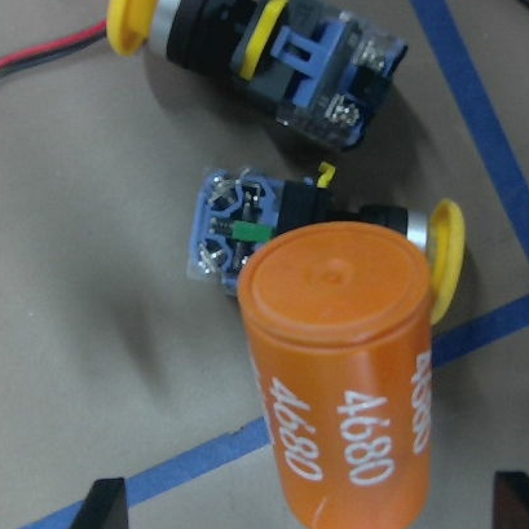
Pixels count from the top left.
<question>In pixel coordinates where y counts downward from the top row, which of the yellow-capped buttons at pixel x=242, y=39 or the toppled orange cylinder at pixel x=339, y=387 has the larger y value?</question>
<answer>the toppled orange cylinder</answer>
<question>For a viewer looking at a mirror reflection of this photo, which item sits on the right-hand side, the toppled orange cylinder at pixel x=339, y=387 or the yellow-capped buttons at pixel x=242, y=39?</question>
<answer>the yellow-capped buttons</answer>
